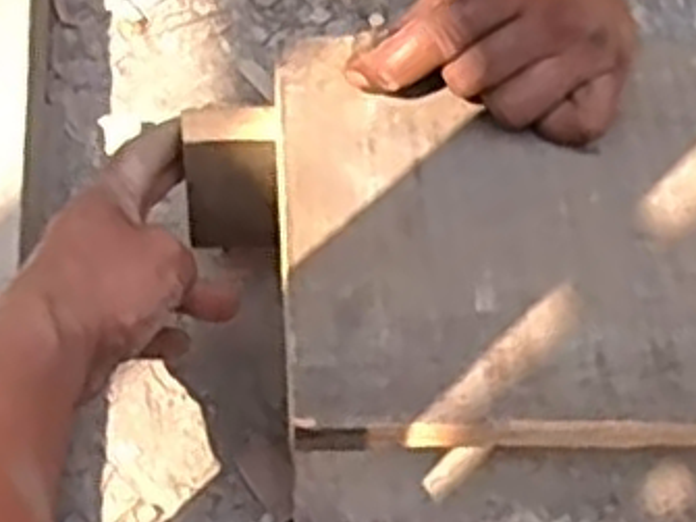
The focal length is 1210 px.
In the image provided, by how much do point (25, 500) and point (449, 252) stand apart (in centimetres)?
21.5

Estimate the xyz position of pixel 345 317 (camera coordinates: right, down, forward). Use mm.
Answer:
(-1, 22, 471)

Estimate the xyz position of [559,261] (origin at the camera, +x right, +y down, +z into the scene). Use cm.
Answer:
(8.6, 0.0, 49.5)

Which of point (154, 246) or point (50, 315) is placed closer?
point (50, 315)

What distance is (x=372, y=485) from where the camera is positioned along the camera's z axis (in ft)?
1.852

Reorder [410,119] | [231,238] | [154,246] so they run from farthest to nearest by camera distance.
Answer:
[231,238]
[410,119]
[154,246]

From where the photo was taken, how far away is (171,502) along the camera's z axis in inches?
23.03

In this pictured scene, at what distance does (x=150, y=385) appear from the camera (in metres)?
0.608

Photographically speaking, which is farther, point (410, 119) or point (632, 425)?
point (410, 119)

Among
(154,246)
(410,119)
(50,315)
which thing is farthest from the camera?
(410,119)

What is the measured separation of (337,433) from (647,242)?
0.155 metres

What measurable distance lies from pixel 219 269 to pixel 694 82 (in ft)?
0.837

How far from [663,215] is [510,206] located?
64mm

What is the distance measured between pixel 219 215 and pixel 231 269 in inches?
2.26

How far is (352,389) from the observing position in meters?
0.456

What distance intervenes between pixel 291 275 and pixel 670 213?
162mm

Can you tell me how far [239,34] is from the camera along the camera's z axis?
0.720 m

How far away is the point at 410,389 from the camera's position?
18.10 inches

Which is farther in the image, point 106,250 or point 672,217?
point 672,217

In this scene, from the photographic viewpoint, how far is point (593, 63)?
51.0 cm

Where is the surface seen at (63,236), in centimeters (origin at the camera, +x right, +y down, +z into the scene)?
(-11.1, -1.0, 46.5)

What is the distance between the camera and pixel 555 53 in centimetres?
50.3

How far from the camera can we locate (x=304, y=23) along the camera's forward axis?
732mm
